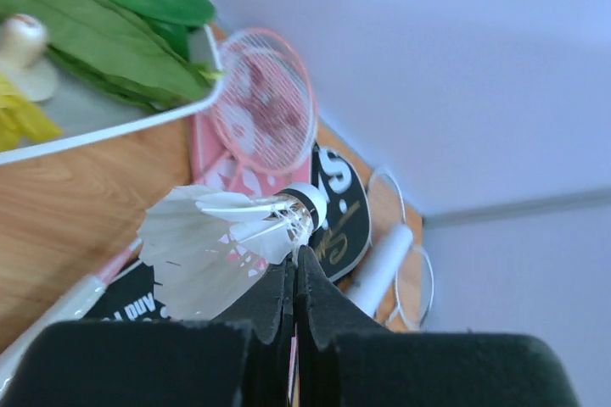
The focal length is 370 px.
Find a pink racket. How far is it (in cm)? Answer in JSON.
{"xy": [263, 112], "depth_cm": 57.9}
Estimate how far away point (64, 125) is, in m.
0.372
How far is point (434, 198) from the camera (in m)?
1.013
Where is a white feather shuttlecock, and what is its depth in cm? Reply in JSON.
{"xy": [210, 231], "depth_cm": 14.4}
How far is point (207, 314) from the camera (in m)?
0.149
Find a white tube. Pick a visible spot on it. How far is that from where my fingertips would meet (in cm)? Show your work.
Where the fingertips would meet: at (295, 250), depth: about 14.9 cm
White tube: at (365, 292), depth: about 67.1 cm
Forward = object depth - fingertip depth = 67.1 - 14.9 = 52.2 cm
Right of the fingertips: about 12.3 cm
Down from the fingertips: about 13.8 cm
Straight-line distance = sqrt(forward^2 + right^2 + down^2) = sqrt(52.2^2 + 12.3^2 + 13.8^2) = 55.4 cm
